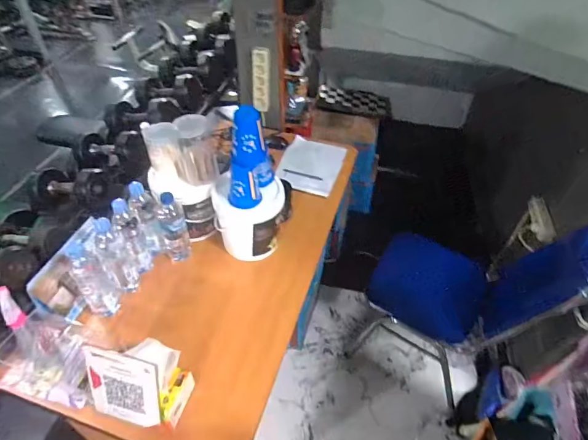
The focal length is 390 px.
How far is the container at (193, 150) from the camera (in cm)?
108.8
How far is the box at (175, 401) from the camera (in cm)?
81.0
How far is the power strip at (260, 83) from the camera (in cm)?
163.5
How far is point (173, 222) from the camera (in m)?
1.058
